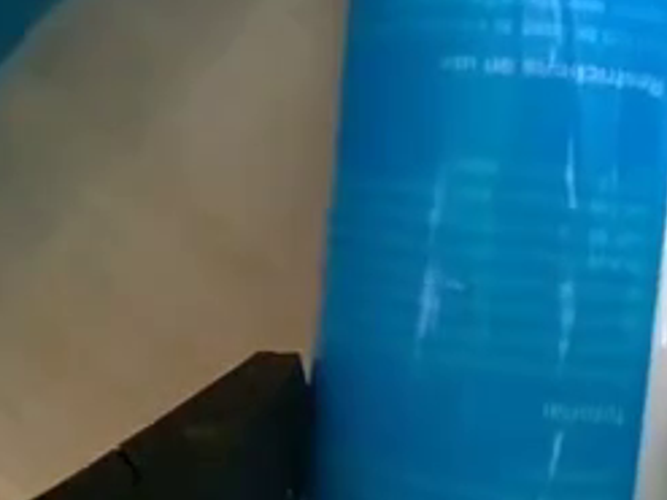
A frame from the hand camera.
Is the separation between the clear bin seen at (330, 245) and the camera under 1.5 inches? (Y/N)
can't see any clear bin

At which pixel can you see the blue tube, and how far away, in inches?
(536, 168), 3 inches

